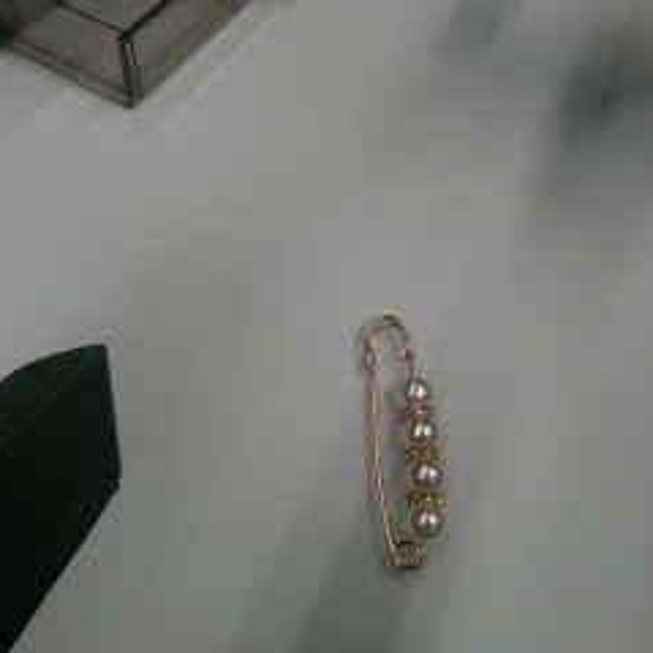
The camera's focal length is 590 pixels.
How far should the jaws open to grab the pearl hair clip at column 420, row 433? [millimetres] Tell me briefly.
Answer:
20 millimeters or so.
Next: overall length of the pearl hair clip at column 420, row 433. [millimetres] Tell me briefly.
Answer:
It's 78 millimeters long.
Estimate depth: the pearl hair clip at column 420, row 433. [millimetres] Tell me briefly.
Answer:
Its depth is about 174 millimeters.
